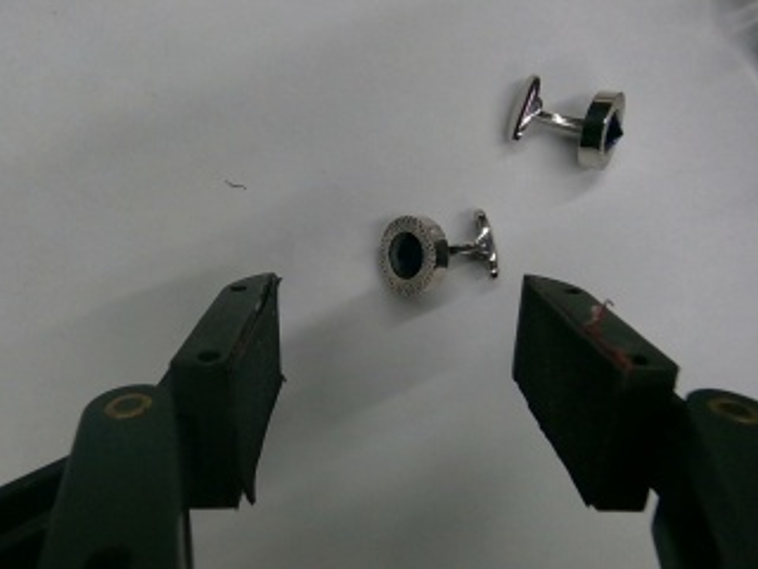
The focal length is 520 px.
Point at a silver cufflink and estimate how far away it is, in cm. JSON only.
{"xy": [595, 129], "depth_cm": 12.0}
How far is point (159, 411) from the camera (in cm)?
6.6
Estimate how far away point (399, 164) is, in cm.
13.0
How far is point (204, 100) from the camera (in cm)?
12.9
